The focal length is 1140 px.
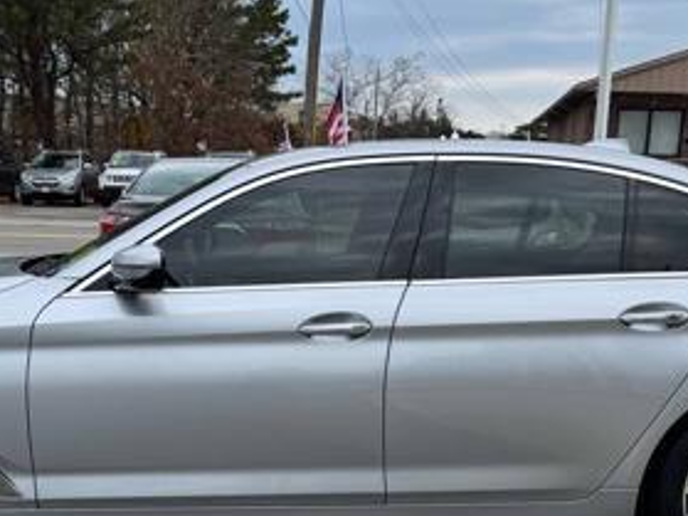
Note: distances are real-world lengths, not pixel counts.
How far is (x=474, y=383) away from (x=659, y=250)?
0.85 meters

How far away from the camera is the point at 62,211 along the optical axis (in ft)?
111

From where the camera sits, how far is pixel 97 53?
45.1 metres

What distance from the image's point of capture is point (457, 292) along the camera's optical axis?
13.2ft

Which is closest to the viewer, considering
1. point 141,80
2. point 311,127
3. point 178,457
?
point 178,457

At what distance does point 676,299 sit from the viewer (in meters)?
4.04

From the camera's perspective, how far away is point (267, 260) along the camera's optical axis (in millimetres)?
4082

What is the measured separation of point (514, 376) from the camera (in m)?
3.95

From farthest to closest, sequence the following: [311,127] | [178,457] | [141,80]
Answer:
[141,80] → [311,127] → [178,457]

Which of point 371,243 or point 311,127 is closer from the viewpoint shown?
point 371,243

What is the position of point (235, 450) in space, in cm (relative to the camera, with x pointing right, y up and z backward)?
(-38, -67, -393)

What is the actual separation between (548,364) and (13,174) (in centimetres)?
3629

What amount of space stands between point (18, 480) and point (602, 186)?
234cm

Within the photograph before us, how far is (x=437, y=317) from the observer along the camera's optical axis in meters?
3.96

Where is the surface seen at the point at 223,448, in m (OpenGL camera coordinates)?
(-0.42, -0.66, -3.93)

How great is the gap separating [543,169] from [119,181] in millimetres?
30094

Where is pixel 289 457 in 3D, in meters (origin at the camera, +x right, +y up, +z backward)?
(-0.19, -0.70, -3.95)

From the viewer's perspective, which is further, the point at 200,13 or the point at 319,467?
the point at 200,13

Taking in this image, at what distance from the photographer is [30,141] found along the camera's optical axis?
4988 centimetres

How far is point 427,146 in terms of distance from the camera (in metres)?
4.36

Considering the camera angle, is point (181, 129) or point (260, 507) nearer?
point (260, 507)

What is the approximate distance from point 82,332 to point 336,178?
1.06 meters

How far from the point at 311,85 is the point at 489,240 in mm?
26884
